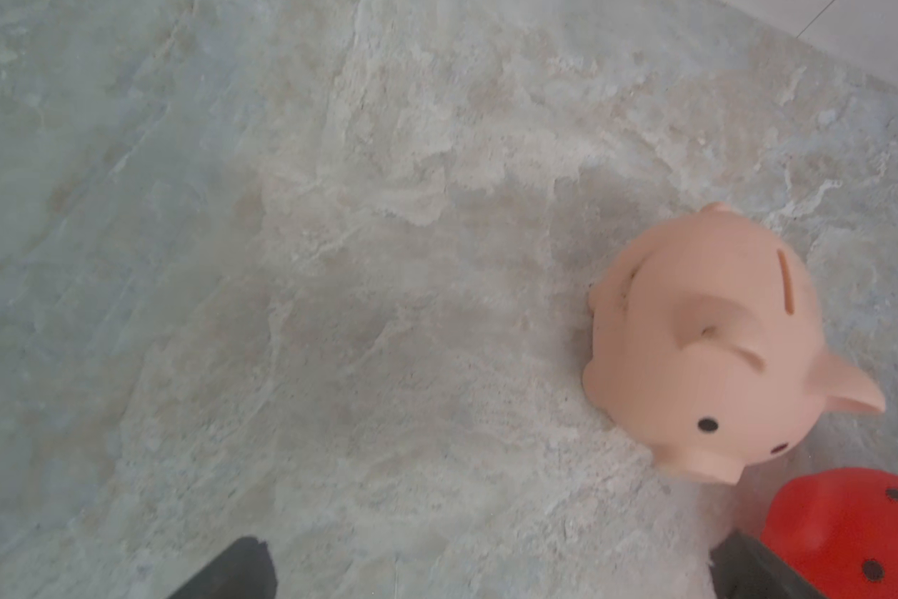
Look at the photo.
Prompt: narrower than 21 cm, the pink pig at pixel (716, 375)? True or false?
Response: true

